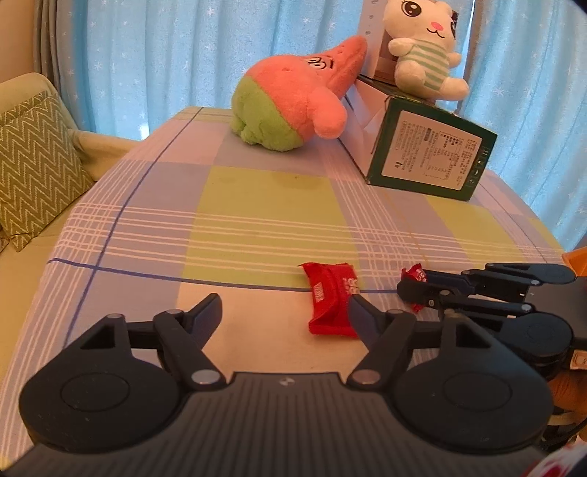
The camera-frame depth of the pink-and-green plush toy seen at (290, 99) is 323mm.
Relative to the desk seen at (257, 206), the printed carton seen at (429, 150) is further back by 46mm.
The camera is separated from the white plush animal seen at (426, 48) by 259mm.
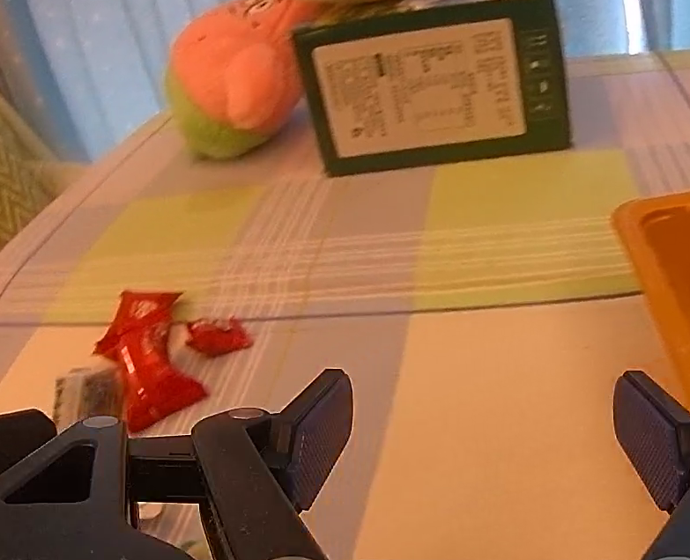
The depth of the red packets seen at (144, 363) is 359mm.
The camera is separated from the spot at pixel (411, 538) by 261mm.
